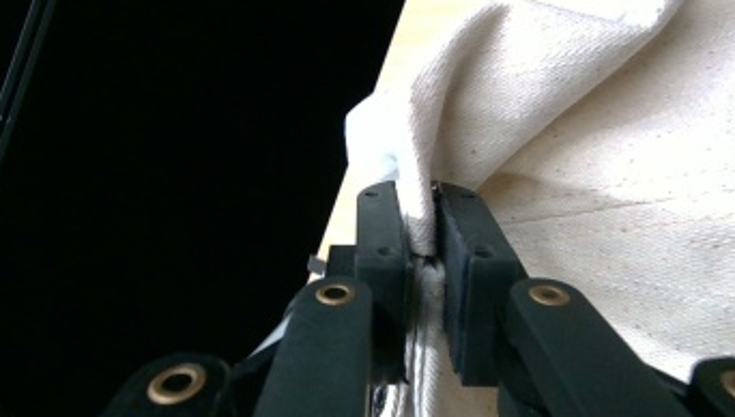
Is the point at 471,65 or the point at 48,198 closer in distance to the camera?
the point at 471,65

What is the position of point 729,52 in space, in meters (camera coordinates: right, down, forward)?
(0.104, -0.045, 0.130)

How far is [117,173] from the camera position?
1070mm

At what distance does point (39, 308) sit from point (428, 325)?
124.9cm

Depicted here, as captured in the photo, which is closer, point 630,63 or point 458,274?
point 458,274

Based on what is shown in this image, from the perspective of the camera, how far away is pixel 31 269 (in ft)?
3.41

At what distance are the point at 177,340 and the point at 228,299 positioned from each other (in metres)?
0.16

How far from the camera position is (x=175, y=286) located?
1.20m

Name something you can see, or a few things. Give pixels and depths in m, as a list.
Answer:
- cap (609, 149): 0.155 m

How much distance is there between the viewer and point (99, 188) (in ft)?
3.48

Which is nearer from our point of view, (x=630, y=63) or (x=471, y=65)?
(x=471, y=65)

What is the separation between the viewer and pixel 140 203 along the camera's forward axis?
3.638 ft

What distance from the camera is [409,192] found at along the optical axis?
97 mm

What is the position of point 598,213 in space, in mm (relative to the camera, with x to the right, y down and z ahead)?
(80, 2, 160)

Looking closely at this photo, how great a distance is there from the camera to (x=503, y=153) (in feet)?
0.47

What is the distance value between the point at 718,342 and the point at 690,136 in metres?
0.06

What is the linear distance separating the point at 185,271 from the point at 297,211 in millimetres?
325

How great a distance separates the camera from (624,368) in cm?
5.7
